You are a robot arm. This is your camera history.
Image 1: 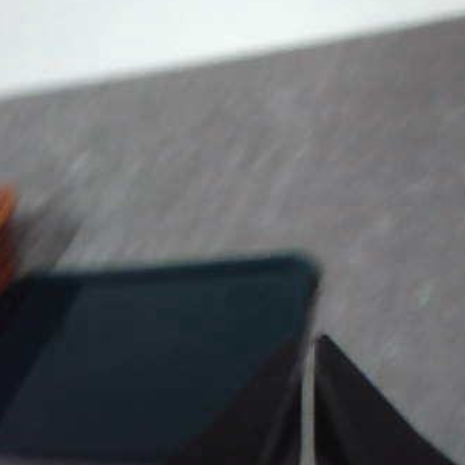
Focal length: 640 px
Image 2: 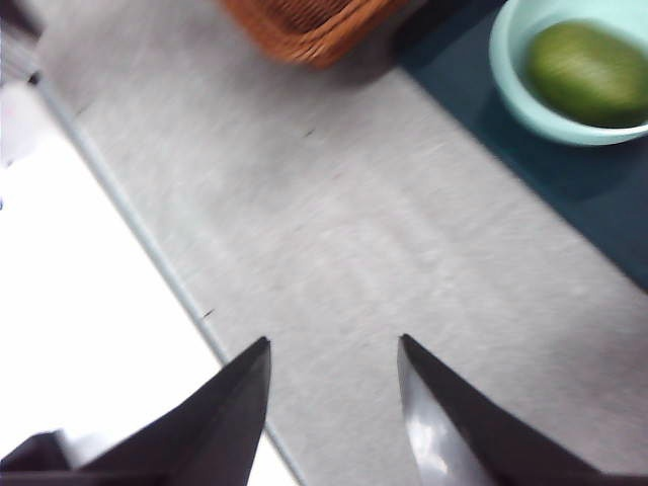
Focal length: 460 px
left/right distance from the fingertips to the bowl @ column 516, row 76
right by 12.4 cm
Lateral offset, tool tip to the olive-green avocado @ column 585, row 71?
right by 15.2 cm
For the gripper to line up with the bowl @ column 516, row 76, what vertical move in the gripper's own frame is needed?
up by 6.4 cm
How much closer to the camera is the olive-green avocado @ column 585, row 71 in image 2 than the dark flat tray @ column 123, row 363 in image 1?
15.5 cm
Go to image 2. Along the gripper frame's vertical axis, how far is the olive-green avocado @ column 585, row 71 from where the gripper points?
up by 6.8 cm
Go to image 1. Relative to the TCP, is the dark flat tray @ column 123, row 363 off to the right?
nope
